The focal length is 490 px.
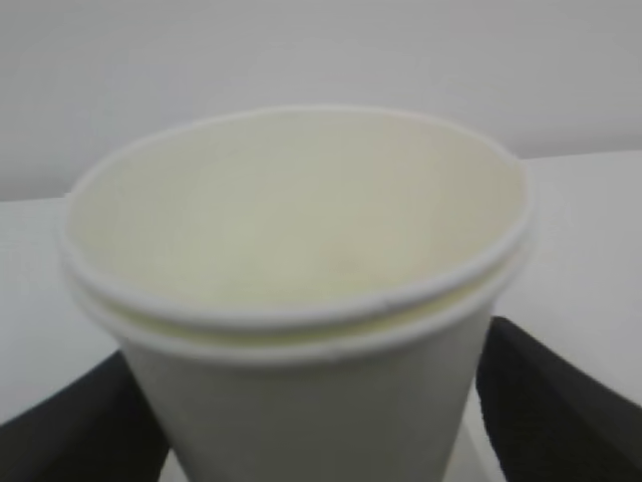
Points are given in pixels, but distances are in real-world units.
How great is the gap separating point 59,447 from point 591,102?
1.032ft

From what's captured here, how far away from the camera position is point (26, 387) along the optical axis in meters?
0.149

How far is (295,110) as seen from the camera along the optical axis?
10.77 inches

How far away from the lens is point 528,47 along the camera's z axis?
0.272 m

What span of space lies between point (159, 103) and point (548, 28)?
21.4 centimetres

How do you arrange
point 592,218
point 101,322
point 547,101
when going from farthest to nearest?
1. point 547,101
2. point 592,218
3. point 101,322

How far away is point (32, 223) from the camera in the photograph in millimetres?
238

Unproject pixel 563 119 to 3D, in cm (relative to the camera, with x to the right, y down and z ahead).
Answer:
(14.4, -6.2, 29.7)

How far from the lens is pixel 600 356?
0.152 m

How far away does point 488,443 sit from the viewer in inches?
5.10

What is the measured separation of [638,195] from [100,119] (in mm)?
279

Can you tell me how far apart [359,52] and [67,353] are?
19.8 cm

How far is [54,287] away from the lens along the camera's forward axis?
0.192 m

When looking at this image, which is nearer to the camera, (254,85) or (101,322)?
(101,322)

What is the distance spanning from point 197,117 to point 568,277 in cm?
20.2

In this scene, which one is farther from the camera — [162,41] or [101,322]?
[162,41]

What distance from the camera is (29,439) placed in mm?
67

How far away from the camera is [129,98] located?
0.269 meters

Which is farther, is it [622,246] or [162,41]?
[162,41]

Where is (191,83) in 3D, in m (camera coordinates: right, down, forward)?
(-0.070, -0.076, 0.267)

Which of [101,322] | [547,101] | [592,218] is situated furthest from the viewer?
[547,101]

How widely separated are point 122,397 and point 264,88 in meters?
0.218

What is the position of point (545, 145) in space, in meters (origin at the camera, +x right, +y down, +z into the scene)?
(0.137, -0.049, 0.305)
